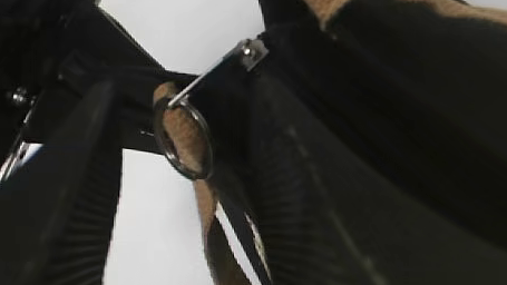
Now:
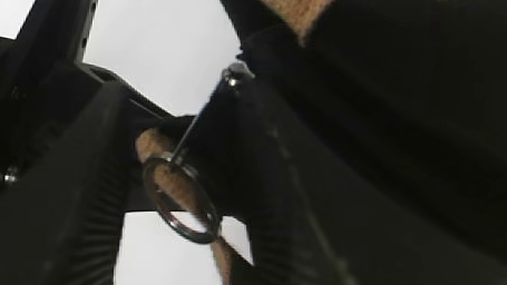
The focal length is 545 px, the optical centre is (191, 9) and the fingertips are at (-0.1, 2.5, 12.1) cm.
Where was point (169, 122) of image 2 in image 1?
[169, 76]
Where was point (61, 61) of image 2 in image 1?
[83, 4]
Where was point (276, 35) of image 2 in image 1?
[294, 30]
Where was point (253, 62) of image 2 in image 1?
[270, 45]
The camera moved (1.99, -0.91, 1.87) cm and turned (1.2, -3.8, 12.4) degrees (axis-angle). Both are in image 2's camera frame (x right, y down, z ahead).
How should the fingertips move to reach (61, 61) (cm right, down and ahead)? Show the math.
Match in image 1: (83, 4)
Lens distortion: small
Without the rotation = (83, 4) rotated by (-1.2, 3.8, -12.4) degrees = (122, 35)
Disparity in x = 122 - 61 = 61 px
Pixels from centre = 122 - 191 = -69 px
Depth = (focal length × move right - pixels from centre × move ahead) / disparity = (545 × 1.99 - (-69) × 1.87) / 61 = (1084.55 - (-129.03)) / 61 = 1213.58 / 61 = 19.9 cm
Right of the camera = (x - centre x) × depth / focal length = (61 - 191) × 19.9 / 545 = -4.7 cm
Down from the camera = (y - centre y) × depth / focal length = (61 - 9) × 19.9 / 545 = 1.9 cm
Offset = (right, down, depth) - fingertips = (-4.7, 1.9, 19.9) - (-0.1, 2.5, 12.1) = (-4.6, -0.6, 7.8) cm
Would the fingertips close on that exact spot? no
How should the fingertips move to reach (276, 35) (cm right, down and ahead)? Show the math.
Match in image 1: (294, 30)
Lens distortion: small
Without the rotation = (294, 30) rotated by (-1.2, 3.8, -12.4) degrees = (335, 15)
Disparity in x = 335 - 276 = 59 px
Pixels from centre = 335 - 191 = 144 px
Depth = (focal length × move right - pixels from centre × move ahead) / disparity = (545 × 1.99 - 144 × 1.87) / 59 = (1084.55 - 269.28) / 59 = 815.27 / 59 = 13.8 cm
Right of the camera = (x - centre x) × depth / focal length = (276 - 191) × 13.8 / 545 = 2.2 cm
Down from the camera = (y - centre y) × depth / focal length = (35 - 9) × 13.8 / 545 = 0.7 cm
Offset = (right, down, depth) - fingertips = (2.2, 0.7, 13.8) - (-0.1, 2.5, 12.1) = (2.3, -1.8, 1.7) cm
Would the fingertips close on that exact spot? no
